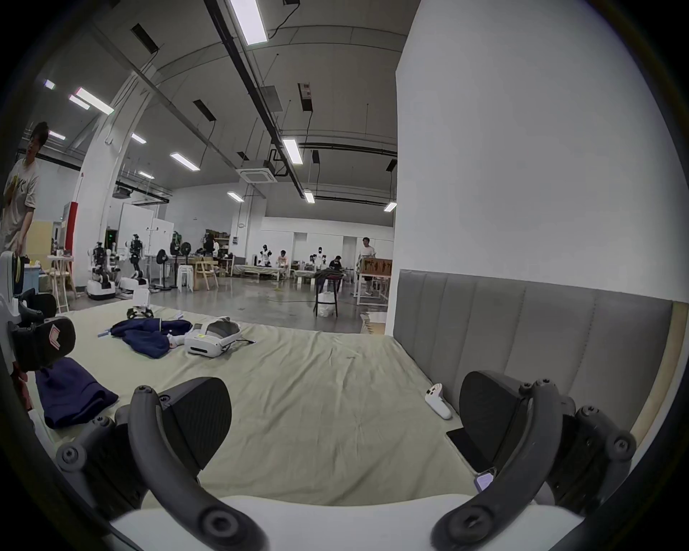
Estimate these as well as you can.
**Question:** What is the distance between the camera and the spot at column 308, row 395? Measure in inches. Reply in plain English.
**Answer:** Its depth is about 20.2 inches.

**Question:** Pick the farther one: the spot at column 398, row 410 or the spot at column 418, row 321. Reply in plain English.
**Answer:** The spot at column 418, row 321 lies farther out.

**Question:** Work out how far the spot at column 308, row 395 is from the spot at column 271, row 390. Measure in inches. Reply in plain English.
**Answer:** It's about 4.2 inches.

